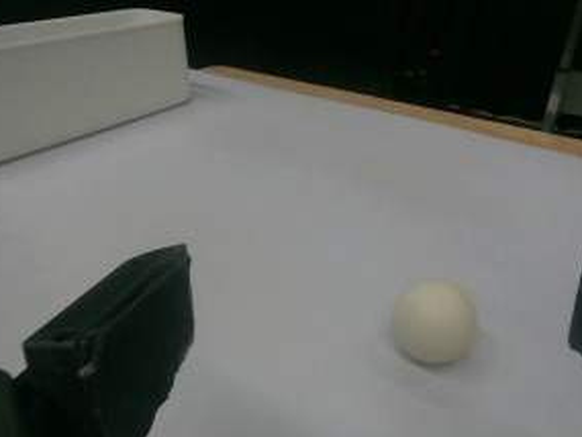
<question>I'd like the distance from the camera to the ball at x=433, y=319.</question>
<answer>~0.202 m</answer>
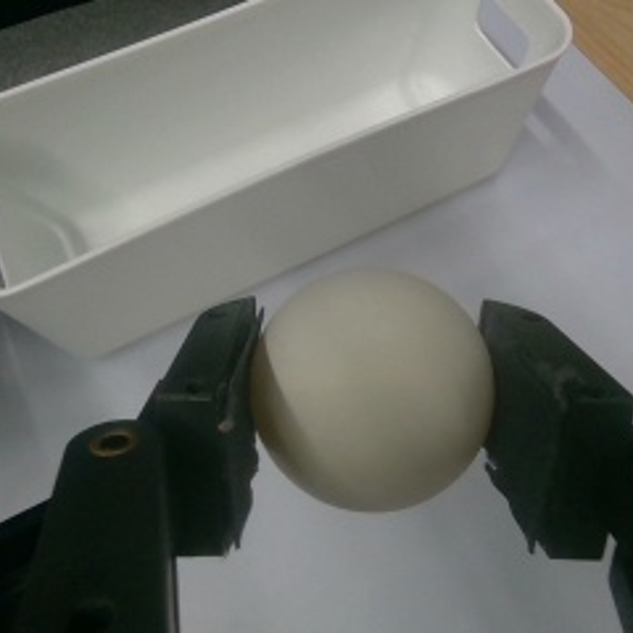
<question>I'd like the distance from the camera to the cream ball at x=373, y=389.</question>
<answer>~0.084 m</answer>
